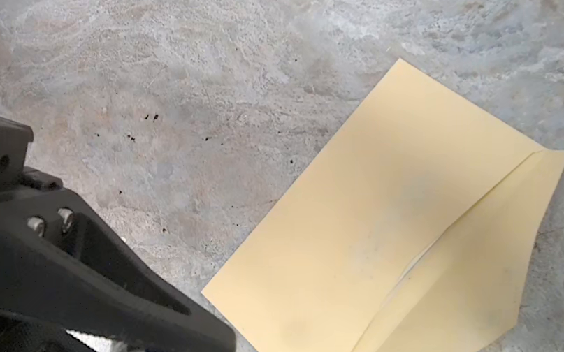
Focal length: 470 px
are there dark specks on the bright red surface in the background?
Yes, but the surface is grey, not red.
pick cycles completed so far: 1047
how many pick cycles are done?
1047 pick cycles have been completed so far.
In this picture, how far from the camera is the surface at column 472, row 239? Measure in centimeters. Round it.
Approximately 35 centimeters
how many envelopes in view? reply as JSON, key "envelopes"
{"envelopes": 1}
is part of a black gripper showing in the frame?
Yes, part of a black gripper is visible at the lower left.
